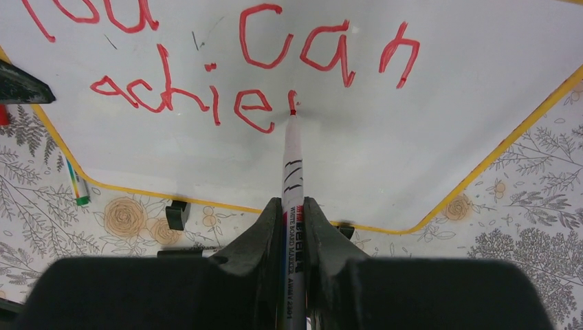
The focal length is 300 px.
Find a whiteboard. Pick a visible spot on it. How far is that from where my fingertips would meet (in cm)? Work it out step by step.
Where the fingertips would meet: pixel (292, 205), depth ≈ 14.9 cm
Whiteboard: pixel (403, 125), depth ≈ 17.6 cm
Ahead = object depth - fingertip depth = 17.6 - 14.9 = 2.7 cm
Right of the fingertips ≈ 6.6 cm
Down from the fingertips ≈ -4.4 cm
Distance = √(ahead² + right² + down²) = √(2.7² + 6.6² + (-4.4)²) = 8.4 cm
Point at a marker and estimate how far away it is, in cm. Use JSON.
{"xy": [292, 299], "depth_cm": 9.8}
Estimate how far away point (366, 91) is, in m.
0.16
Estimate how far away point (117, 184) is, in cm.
24.4
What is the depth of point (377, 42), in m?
0.14
